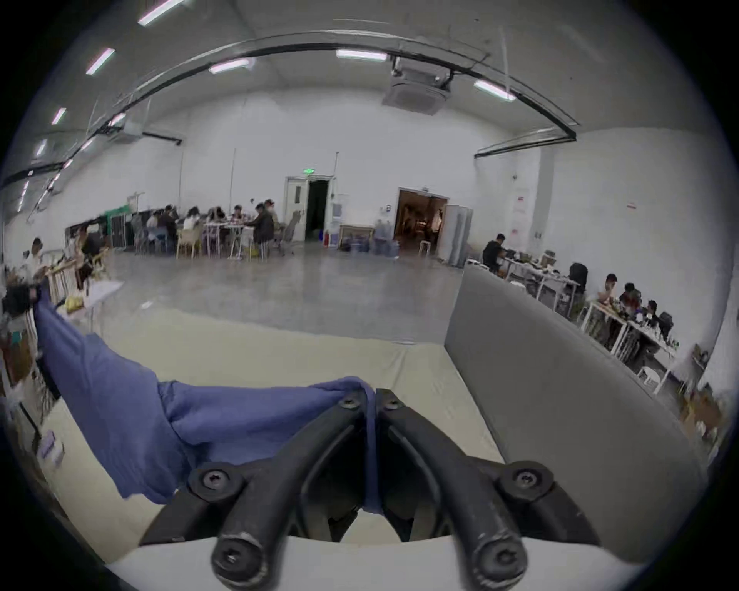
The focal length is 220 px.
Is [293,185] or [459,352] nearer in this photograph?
[459,352]

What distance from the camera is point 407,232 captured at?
7359 millimetres

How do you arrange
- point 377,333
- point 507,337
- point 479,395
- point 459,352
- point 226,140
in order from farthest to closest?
1. point 226,140
2. point 377,333
3. point 459,352
4. point 479,395
5. point 507,337

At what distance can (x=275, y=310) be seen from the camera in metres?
2.481

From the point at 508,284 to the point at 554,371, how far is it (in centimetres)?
41.7

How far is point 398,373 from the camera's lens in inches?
39.07

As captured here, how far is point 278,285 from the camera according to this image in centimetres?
323.6

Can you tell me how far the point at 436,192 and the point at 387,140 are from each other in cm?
226.2

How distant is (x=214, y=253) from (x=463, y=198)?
7.545 meters

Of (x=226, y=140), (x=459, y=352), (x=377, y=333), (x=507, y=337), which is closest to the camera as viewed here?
(x=507, y=337)

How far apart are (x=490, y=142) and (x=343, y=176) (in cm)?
526.6

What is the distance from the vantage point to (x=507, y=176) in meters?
6.023

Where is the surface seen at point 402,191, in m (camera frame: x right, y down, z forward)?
(1.071, -3.368, 6.486)

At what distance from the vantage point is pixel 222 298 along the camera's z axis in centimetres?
252.8

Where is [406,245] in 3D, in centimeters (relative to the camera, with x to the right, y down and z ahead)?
(129.8, -177.9, 753.1)

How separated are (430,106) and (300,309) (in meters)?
3.931

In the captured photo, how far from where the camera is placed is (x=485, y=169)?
597.0cm

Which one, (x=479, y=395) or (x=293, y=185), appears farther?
(x=293, y=185)

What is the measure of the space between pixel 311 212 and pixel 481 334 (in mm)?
6813

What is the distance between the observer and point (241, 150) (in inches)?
206.77

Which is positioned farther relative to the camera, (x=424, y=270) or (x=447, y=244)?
(x=447, y=244)

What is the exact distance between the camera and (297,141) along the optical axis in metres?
5.391

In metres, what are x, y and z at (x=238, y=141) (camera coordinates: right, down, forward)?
(-4.261, -5.015, 5.099)
